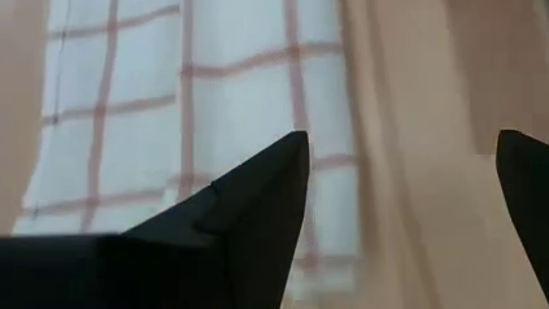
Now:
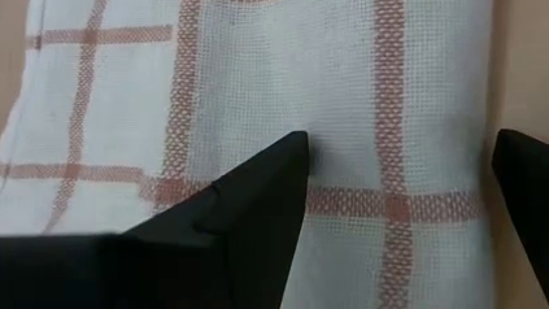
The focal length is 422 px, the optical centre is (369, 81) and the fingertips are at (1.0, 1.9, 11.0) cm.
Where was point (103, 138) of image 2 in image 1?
[114, 178]
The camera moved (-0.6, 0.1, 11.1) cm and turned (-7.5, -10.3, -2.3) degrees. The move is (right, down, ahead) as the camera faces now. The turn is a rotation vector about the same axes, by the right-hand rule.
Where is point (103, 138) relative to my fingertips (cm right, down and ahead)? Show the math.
Same point in image 1: (114, 178)
Lens distortion: small
Corrected for the turn = (114, 178) rotated by (7.5, 10.3, 2.3) degrees = (210, 108)
Shift in x = 210 - 103 = 107 px
Pixels from centre = 210 - 369 = -159 px
Depth = (focal length · move right - pixels from centre · move ahead) / shift = (422 · (-0.6) - (-159) · 11.1) / 107 = (-253.2 - (-1764.9)) / 107 = 1511.7 / 107 = 14.1 cm
Right of the camera = (x - centre x) · depth / focal length = (103 - 369) · 14.1 / 422 = -8.9 cm
Down from the camera = (y - centre y) · depth / focal length = (138 - 81) · 14.1 / 422 = 1.9 cm
Offset = (right, down, depth) - fingertips = (-8.9, 1.9, 14.1) - (1.0, 1.9, 11.0) = (-9.9, 0.0, 3.1) cm
Would closing now pinch that exact spot? no
